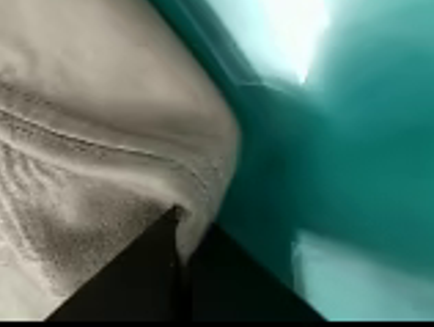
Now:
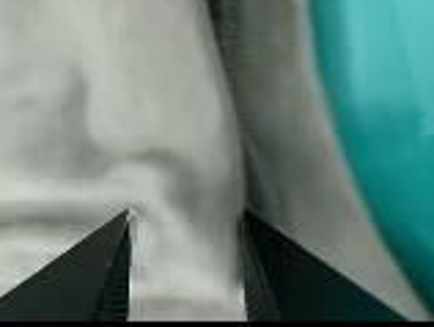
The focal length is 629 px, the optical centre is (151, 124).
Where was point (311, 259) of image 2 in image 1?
on the gripper
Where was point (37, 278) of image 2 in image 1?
on the gripper
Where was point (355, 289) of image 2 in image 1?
on the gripper
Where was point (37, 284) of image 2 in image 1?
on the gripper
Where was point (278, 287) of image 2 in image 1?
on the gripper
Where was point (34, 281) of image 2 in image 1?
on the gripper
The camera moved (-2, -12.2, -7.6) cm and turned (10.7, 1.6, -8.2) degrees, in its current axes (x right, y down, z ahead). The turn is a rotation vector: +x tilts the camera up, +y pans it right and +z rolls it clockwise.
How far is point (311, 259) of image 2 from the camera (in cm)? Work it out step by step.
Match in image 1: it moves with the camera, so can't triangulate
Depth by eye ≈ 15.4 cm
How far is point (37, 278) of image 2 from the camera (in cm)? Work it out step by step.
Match in image 1: it moves with the camera, so can't triangulate
Depth by eye ≈ 14.6 cm
